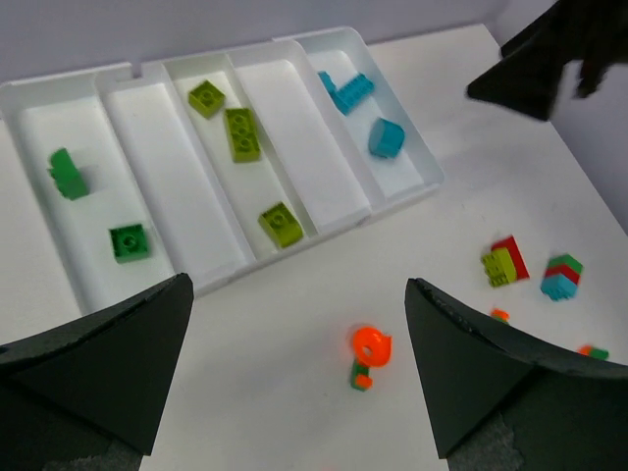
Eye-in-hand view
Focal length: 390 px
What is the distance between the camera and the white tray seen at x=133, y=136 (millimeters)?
440 mm
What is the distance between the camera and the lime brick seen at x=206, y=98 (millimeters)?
463 mm
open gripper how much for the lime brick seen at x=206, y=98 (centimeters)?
3.8 cm
